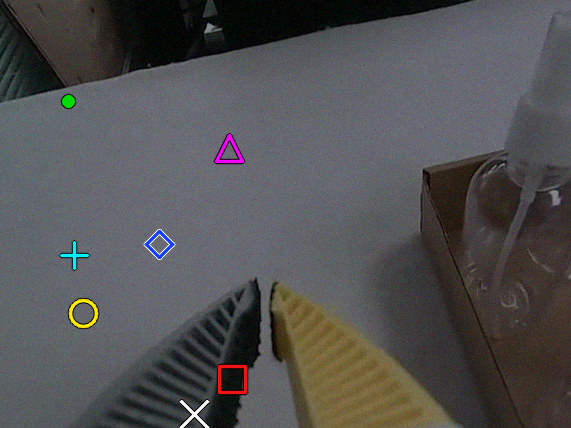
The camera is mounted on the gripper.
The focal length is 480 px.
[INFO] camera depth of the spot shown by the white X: 8.5 centimeters
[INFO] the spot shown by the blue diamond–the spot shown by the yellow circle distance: 5.7 centimeters
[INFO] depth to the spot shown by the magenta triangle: 33.7 centimeters
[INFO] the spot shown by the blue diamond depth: 29.3 centimeters
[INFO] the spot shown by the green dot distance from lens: 40.4 centimeters
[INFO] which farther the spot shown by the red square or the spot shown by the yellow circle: The spot shown by the yellow circle
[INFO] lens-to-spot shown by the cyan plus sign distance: 29.8 centimeters
